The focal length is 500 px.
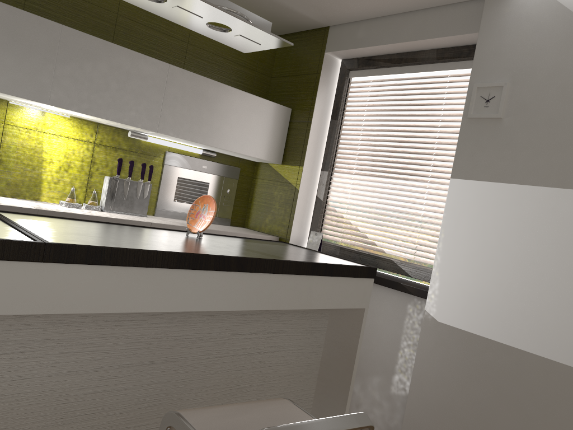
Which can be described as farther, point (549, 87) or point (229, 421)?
point (549, 87)

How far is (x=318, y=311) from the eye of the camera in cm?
240

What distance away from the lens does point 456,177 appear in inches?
104

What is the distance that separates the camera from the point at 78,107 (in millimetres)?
2744

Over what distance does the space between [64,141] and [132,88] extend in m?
0.55

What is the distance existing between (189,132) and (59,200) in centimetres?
91

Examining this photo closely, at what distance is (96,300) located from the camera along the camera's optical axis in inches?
56.5

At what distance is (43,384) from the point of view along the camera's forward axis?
1.57 metres

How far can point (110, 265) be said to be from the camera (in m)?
1.44

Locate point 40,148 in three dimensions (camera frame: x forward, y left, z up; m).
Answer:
(2.96, 1.46, 0.40)

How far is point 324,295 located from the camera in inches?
82.7

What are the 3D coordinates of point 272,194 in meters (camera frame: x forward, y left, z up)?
(3.86, 0.11, 0.16)

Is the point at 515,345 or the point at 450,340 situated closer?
the point at 515,345

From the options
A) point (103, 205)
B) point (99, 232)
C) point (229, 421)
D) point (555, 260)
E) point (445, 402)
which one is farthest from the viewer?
point (103, 205)

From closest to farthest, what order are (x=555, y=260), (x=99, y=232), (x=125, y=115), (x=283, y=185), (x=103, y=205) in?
1. (x=99, y=232)
2. (x=555, y=260)
3. (x=125, y=115)
4. (x=103, y=205)
5. (x=283, y=185)

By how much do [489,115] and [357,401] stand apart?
1842mm

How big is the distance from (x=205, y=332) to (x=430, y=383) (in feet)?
4.33

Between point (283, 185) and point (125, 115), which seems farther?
point (283, 185)

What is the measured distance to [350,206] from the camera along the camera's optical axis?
3.54m

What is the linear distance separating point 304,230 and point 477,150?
153 cm

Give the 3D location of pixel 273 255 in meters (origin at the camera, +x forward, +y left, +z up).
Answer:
(2.07, 0.05, -0.17)

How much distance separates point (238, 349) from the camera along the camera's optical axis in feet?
6.87

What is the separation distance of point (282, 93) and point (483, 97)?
1746 mm
